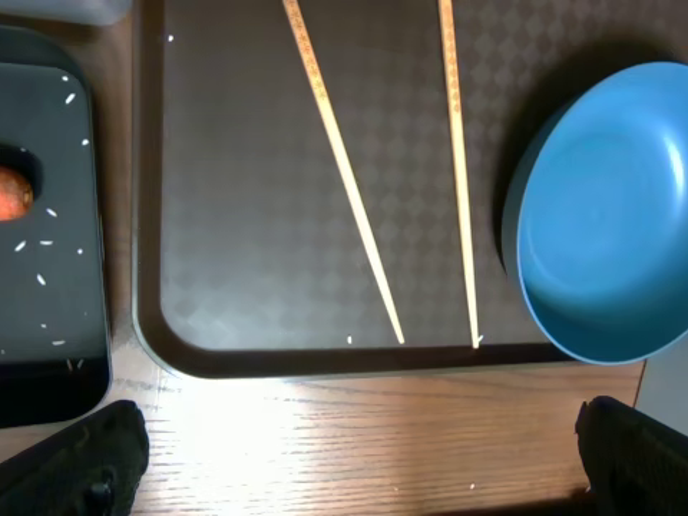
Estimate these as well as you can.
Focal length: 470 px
fingertip-to-round blue plate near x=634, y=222 lateral offset - right: 21.5 centimeters
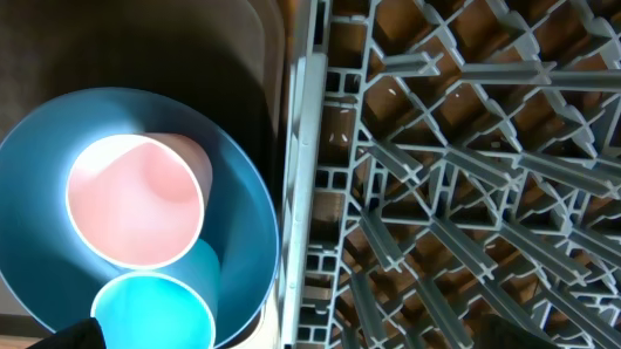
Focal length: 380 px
fingertip-to-small pink cup near x=141, y=175 lateral offset - left: 10.0 centimeters
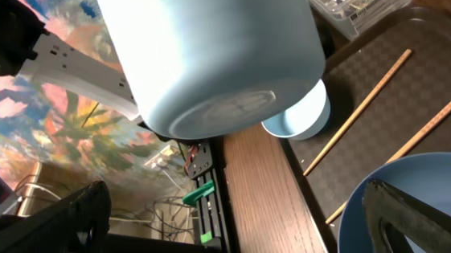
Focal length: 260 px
fingertip-to-deep round blue plate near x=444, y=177 lateral offset - right: 22.7 centimeters
